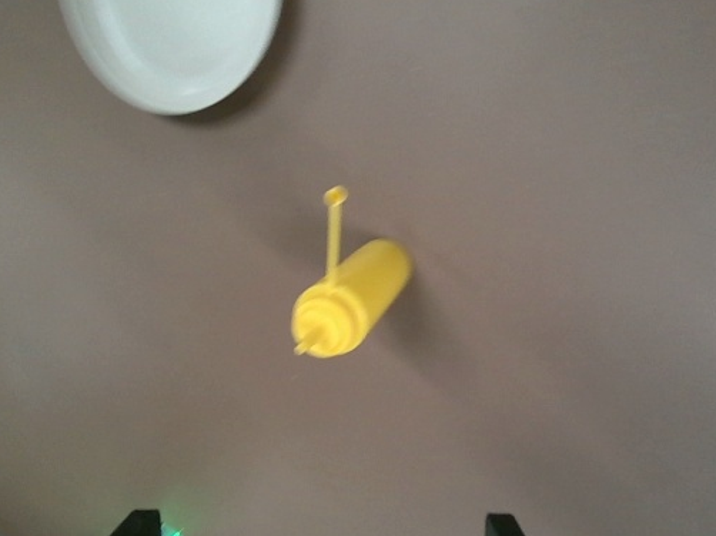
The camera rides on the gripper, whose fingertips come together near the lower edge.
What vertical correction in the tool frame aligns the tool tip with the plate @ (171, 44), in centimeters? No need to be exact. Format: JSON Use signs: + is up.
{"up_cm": 26}
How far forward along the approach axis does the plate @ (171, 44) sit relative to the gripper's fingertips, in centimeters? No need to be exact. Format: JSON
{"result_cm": 33}
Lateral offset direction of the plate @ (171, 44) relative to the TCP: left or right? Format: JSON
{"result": "left"}
